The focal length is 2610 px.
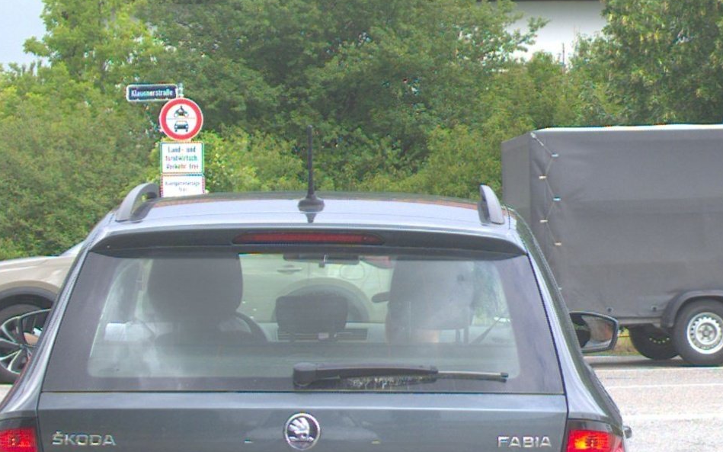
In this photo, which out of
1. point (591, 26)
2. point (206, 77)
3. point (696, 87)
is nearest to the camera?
point (696, 87)

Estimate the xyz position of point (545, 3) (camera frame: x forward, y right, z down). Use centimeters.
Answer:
(5333, 377, -453)

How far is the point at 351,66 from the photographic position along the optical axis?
1650 inches

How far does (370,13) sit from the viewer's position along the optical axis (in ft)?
140

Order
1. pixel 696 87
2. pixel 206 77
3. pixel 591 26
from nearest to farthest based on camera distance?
pixel 696 87, pixel 206 77, pixel 591 26

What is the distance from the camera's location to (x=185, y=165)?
1437 inches

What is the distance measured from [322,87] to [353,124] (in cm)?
89

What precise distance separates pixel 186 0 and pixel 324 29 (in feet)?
8.08

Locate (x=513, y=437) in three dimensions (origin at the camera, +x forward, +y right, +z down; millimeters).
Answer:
(5718, 333, 462)

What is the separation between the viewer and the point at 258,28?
143 ft

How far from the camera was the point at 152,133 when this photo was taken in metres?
42.2

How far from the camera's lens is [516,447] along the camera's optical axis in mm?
5747

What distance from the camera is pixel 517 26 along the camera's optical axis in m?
44.0

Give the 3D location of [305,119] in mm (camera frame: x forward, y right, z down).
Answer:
(42615, -909, -1726)

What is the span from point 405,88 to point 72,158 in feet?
19.7

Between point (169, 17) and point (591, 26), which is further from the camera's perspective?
point (591, 26)

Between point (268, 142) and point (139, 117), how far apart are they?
11.6 feet

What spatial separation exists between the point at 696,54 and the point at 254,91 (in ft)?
29.1

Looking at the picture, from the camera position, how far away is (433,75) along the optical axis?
1741 inches

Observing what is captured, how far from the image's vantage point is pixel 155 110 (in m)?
42.3

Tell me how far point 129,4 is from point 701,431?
3267 cm

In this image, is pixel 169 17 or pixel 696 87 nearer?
pixel 696 87
